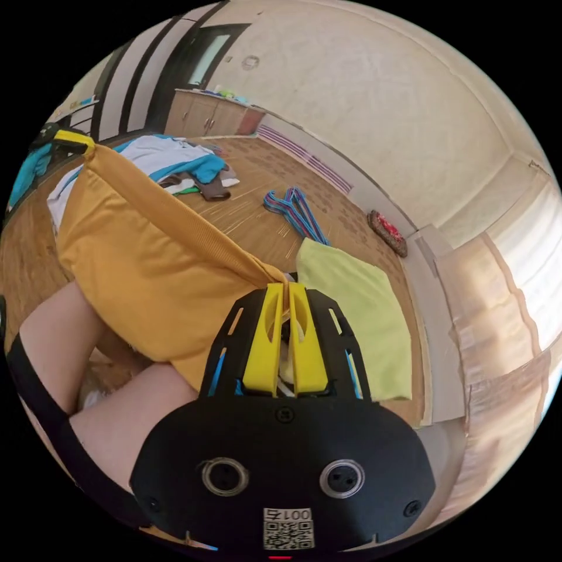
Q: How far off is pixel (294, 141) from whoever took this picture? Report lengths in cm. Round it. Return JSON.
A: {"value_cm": 152}
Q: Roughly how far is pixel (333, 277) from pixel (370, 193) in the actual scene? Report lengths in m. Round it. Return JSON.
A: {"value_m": 2.01}
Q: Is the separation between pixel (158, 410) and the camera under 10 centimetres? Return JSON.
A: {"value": false}
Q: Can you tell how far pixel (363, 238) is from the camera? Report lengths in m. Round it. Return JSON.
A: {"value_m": 1.26}
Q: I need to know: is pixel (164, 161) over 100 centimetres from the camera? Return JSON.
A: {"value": false}
